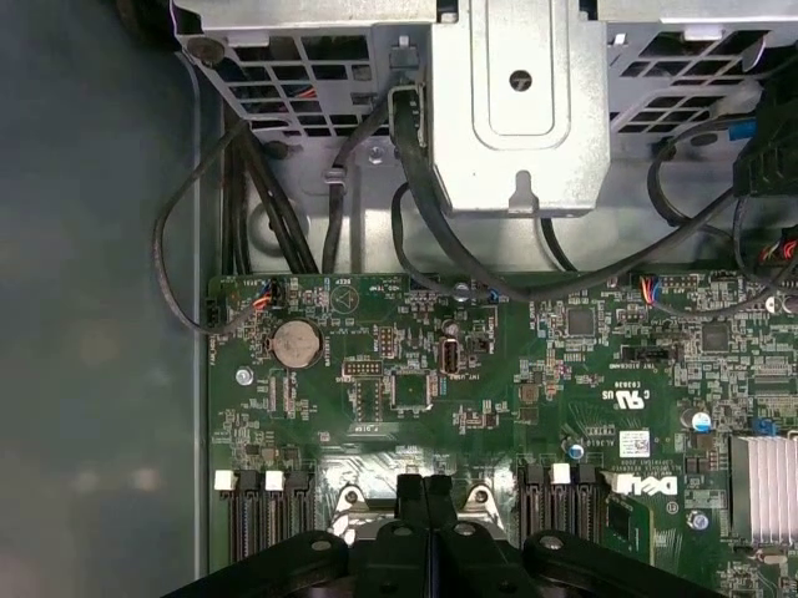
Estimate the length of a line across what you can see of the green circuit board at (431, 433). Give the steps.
Real span ~ 22.6 cm
Endpoints: (210, 431), (732, 436)
Span in pixels = sqrt((732 - 210)**2 + (436 - 431)**2) = 522 px
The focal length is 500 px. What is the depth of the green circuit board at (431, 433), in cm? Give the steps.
Depth = focal length * real span / span in pixels = 500 * 22.6 / 522 = 21.6 cm
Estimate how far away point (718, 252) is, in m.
0.23
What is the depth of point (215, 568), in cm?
21.0
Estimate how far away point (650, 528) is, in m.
0.18
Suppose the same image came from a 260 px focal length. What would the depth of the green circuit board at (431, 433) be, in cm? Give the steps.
Depth = focal length * real span / span in pixels = 260 * 22.6 / 522 = 11.3 cm
